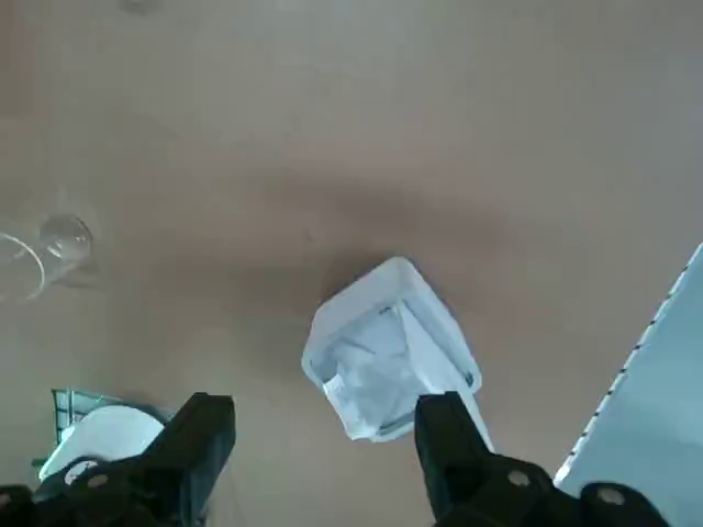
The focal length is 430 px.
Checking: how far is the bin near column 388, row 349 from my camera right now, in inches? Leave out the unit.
21.9

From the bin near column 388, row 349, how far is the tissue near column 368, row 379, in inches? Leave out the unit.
1.9

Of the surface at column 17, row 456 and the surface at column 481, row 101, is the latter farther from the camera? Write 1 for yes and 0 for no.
0

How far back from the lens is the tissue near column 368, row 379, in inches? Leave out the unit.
21.0

